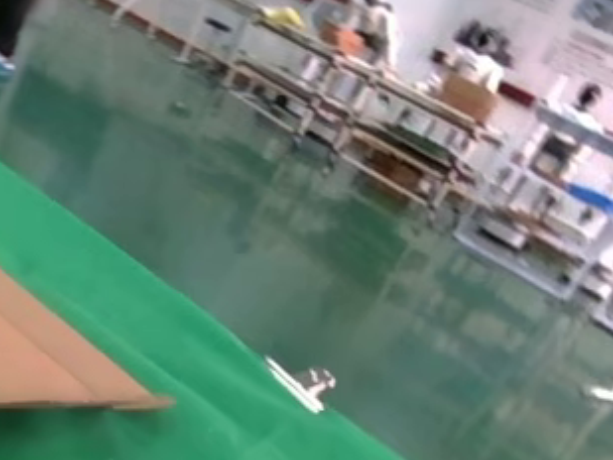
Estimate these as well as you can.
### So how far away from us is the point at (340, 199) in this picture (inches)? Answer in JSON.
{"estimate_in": 187.6}

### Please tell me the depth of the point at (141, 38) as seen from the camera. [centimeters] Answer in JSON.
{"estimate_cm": 645.1}

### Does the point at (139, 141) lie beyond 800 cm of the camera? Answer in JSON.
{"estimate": false}

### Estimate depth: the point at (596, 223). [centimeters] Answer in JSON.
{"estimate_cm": 500.2}

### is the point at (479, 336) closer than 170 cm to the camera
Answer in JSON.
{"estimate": false}

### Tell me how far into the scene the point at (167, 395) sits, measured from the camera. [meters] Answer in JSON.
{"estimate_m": 0.581}

